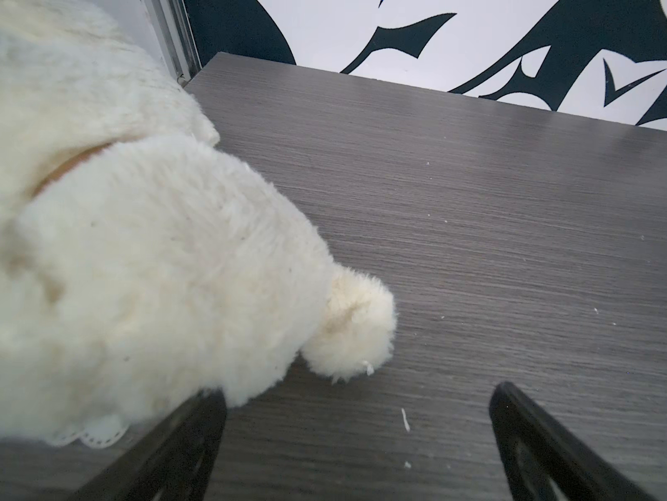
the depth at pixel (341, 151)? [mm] Approximately 274 mm.
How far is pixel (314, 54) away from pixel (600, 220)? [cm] Somewhere around 37.9 cm.
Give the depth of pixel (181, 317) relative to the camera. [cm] 8.9 cm from the camera.
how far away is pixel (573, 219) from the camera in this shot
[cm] Estimated at 23.9 cm.
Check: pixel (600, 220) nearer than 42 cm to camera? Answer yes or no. yes
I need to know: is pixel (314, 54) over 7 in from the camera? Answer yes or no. yes
